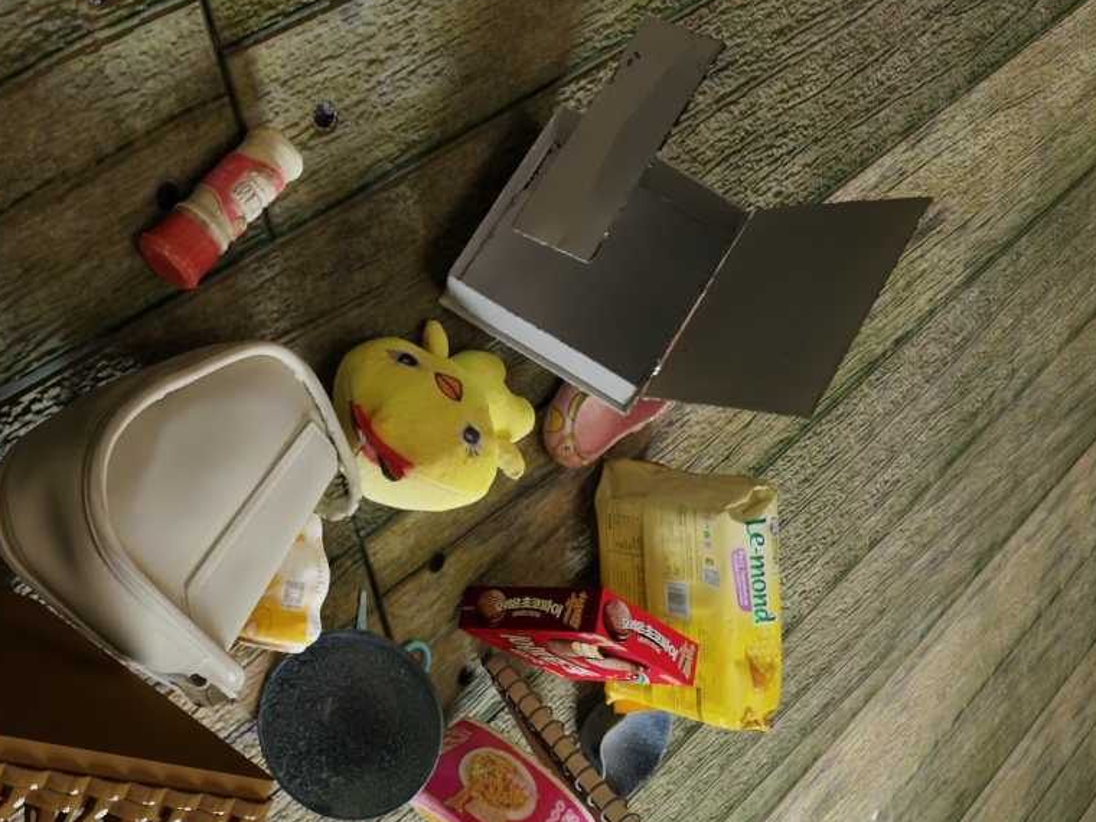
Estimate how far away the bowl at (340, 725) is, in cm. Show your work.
Edge pixels: (351, 629), (351, 820)
Actual size ≈ 13.9 cm
Size in pixels = 820 − 629 = 191 px
Focal length ≈ 1320 px
Depth = focal length × actual size / size in pixels = 1320 × 13.9 / 191 = 96.1 cm
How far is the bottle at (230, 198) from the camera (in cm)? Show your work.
Edge pixels: (156, 274), (290, 140)
Actual size ≈ 11.2 cm
Size in pixels = √((290 − 156)² + (274 − 140)²) = 190 px
Depth = focal length × actual size / size in pixels = 1320 × 11.2 / 190 = 77.8 cm
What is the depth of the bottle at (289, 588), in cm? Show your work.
Edge pixels: (320, 517), (245, 644)
Actual size ≈ 10.0 cm
Size in pixels = √((320 − 245)² + (644 − 517)²) = 147 px
Depth = focal length × actual size / size in pixels = 1320 × 10.0 / 147 = 89.8 cm
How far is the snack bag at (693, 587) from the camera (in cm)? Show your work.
Edge pixels: (688, 471), (688, 718)
Actual size ≈ 21.3 cm
Size in pixels = 718 − 471 = 247 px
Depth = focal length × actual size / size in pixels = 1320 × 21.3 / 247 = 113.8 cm
